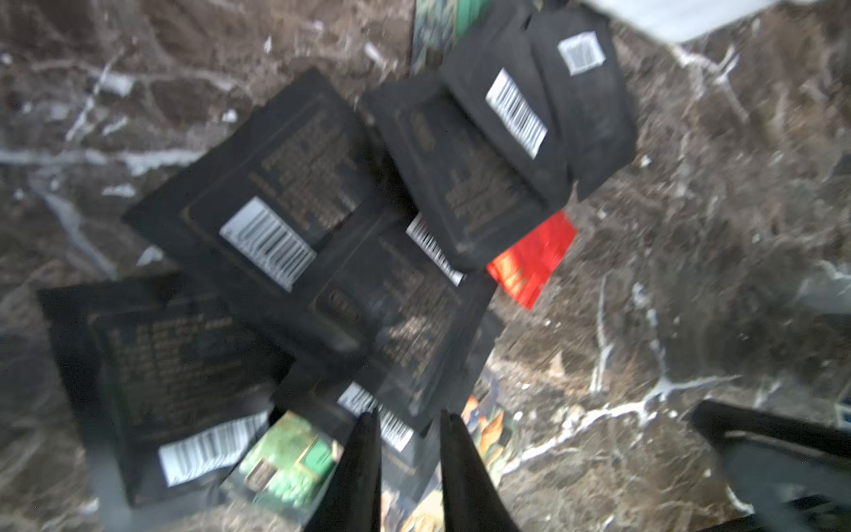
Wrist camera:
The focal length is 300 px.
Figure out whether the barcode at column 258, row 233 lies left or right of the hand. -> left
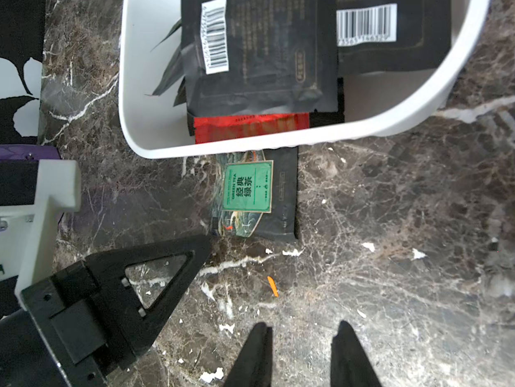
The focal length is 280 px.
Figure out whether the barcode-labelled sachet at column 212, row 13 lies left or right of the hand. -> left
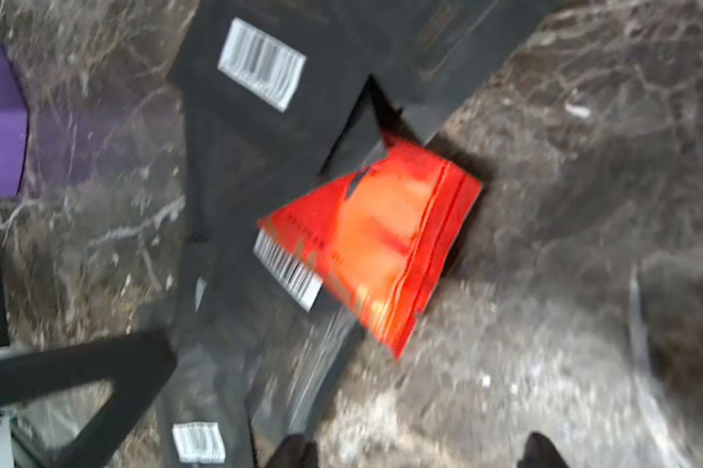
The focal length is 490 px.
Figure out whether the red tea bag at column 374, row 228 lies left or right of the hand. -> left
